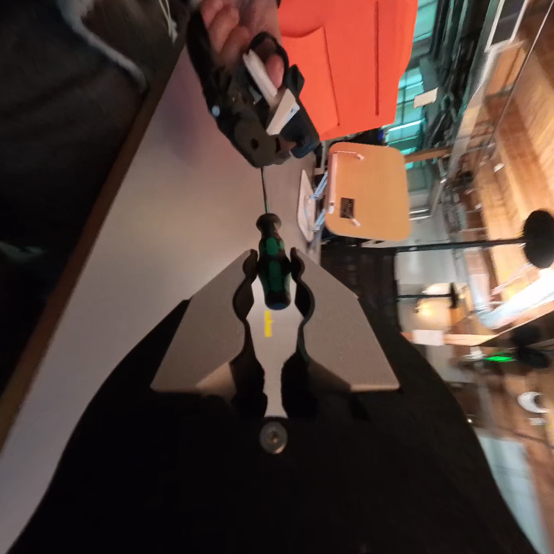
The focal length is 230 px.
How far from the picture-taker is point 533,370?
4.169m

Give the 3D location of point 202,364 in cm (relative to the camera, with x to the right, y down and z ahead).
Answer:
(-2.2, 2.6, 6.9)

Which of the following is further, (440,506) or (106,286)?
(106,286)

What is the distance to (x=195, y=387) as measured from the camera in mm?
63

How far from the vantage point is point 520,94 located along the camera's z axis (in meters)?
4.141

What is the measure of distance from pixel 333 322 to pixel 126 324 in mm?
217

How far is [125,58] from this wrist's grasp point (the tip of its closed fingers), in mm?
279

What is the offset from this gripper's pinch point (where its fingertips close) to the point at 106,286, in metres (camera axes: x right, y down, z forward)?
(-0.152, 0.023, 0.056)

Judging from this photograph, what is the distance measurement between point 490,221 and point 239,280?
6.707m

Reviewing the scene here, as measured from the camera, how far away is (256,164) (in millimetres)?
169

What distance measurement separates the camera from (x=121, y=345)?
21.7cm

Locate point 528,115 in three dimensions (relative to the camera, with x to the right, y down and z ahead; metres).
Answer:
(4.312, -2.770, 3.981)

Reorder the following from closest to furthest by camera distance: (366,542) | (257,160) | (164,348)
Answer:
(366,542), (164,348), (257,160)

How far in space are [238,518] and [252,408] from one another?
0.400 metres

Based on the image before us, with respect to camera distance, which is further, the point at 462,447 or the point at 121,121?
the point at 121,121

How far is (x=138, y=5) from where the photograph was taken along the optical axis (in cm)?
25.6

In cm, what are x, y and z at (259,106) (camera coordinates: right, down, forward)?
(-1.6, -15.9, 21.6)

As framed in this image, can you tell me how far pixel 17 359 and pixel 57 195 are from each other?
0.162 m

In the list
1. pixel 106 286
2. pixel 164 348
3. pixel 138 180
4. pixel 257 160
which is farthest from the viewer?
pixel 138 180

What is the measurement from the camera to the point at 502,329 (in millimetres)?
4264

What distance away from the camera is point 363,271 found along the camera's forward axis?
1224 millimetres

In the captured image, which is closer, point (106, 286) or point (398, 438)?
point (398, 438)

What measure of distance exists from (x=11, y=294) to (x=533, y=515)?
6.951 metres

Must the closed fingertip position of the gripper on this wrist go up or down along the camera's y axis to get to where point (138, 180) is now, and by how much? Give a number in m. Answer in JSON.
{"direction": "up", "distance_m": 0.085}

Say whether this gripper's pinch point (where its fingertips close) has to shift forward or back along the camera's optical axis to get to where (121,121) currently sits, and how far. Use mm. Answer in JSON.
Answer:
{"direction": "forward", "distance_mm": 108}

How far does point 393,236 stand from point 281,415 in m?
0.536

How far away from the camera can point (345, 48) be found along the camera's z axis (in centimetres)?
42.6
